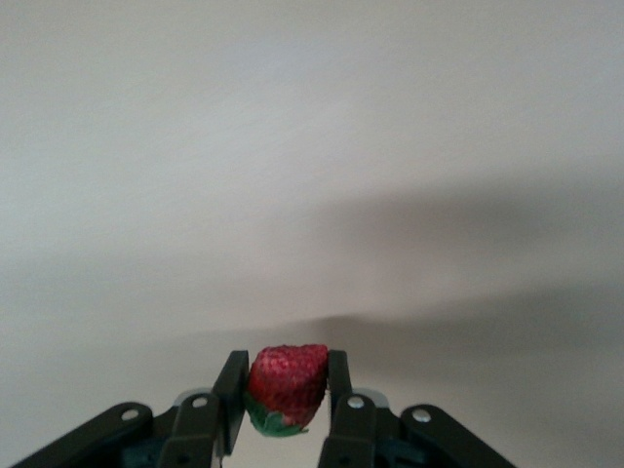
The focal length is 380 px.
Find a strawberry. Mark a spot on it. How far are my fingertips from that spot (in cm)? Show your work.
Where the fingertips would meet: pixel (289, 372), depth ≈ 16.4 cm
Strawberry: pixel (286, 386), depth ≈ 13.6 cm
Ahead = object depth - fingertip depth = 13.6 - 16.4 = -2.8 cm
Right of the fingertips ≈ 0.1 cm
Down from the fingertips ≈ -0.5 cm
Straight-line distance = sqrt(ahead^2 + right^2 + down^2) = sqrt((-2.8)^2 + 0.1^2 + (-0.5)^2) = 2.8 cm
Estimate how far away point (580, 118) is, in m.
0.17
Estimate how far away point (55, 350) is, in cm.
23.6
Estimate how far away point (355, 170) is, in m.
0.19
